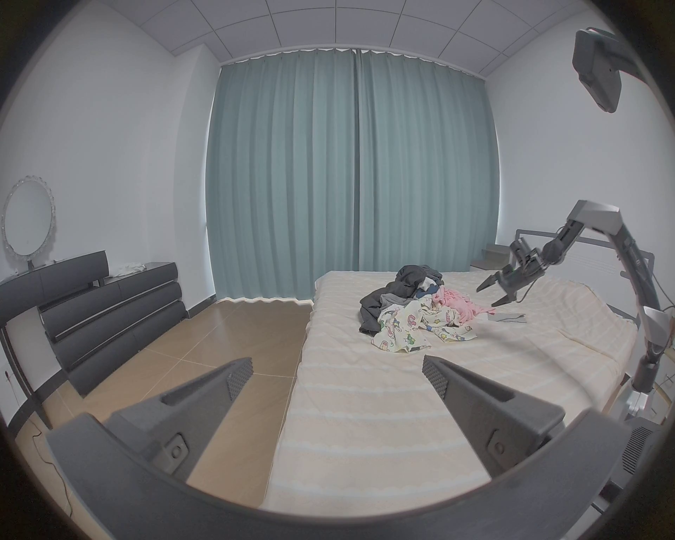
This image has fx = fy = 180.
is the camera less than 1 m away from the point at [384, 220]
nope
Which one's nearer, the point at [339, 400] or the point at [424, 173]? Answer in a sentence.
The point at [339, 400] is closest.
Judging by depth only, is the point at [285, 267] nearer to the viewer than the point at [396, 172]?
nope
Camera-to-point at [488, 216] range? Answer in a sentence.
Its depth is about 1.68 m.
How much is the distance from the point at [339, 400] to the point at [285, 267]? Tell me briefly.
About 1.60 m, straight-line.
So how far away from us is the point at [293, 107] in this picture? Answer in a sentence.
Its depth is about 1.41 m.
The point at [424, 173] from the point at [293, 107], distance? Answer in a sentence.
It comes to 1.46 m.
